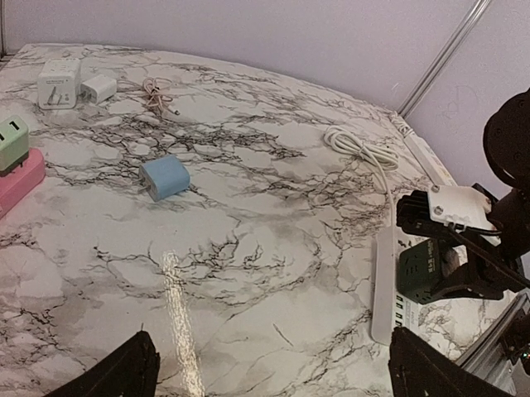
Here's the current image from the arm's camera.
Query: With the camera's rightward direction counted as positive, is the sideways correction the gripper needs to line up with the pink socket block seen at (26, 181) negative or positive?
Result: negative
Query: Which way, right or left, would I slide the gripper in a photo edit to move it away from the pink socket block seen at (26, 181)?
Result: right
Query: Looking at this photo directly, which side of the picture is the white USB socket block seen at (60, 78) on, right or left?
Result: left
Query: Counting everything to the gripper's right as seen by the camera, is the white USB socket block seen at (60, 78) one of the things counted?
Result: no
